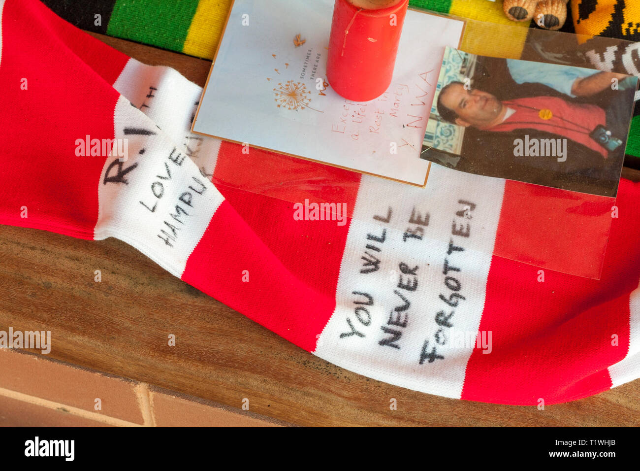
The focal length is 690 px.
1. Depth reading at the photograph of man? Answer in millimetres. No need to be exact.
Around 525 mm.
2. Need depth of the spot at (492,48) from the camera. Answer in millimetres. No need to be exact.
Around 548 mm.
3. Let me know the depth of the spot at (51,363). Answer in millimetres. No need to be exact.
Around 493 mm.
